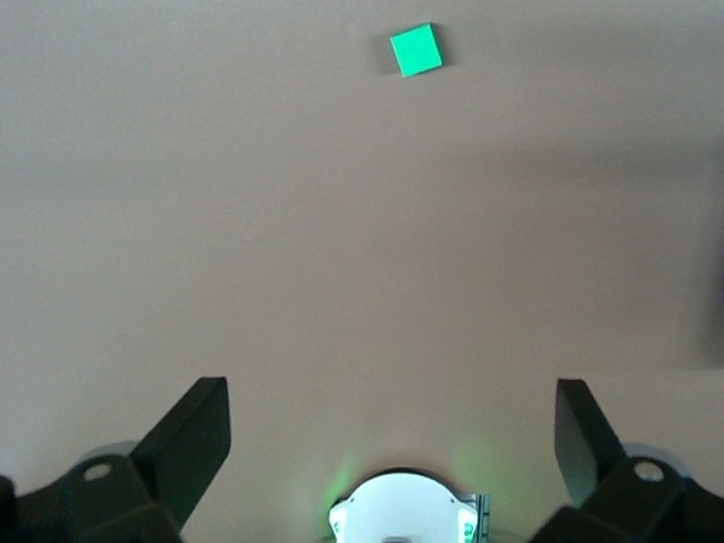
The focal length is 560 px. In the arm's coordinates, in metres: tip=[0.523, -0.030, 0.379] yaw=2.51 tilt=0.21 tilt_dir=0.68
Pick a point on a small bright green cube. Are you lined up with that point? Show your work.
Small bright green cube: pixel (416, 49)
Spot straight below the gripper: (438, 153)
Offset right in the picture ≈ -0.016 m
Offset up in the picture ≈ 0.097 m
Picture right, in the arm's axes = (cos(yaw), sin(yaw)) = (cos(2.51), sin(2.51)) = (-0.807, 0.590)
Picture up, in the arm's axes = (-sin(yaw), cos(yaw)) = (-0.590, -0.807)
Move = offset right · picture right + offset up · picture up = -0.016 · (-0.807, 0.590) + 0.097 · (-0.590, -0.807) = (-0.044, -0.088) m
New position = tip + move = (0.523, -0.030) + (-0.044, -0.088) = (0.479, -0.118) m
Length of the move = √((-0.044)² + (-0.088)²) = 0.098 m
Lined up (within 0.02 m)? 0.098 ≥ 0.02, so no
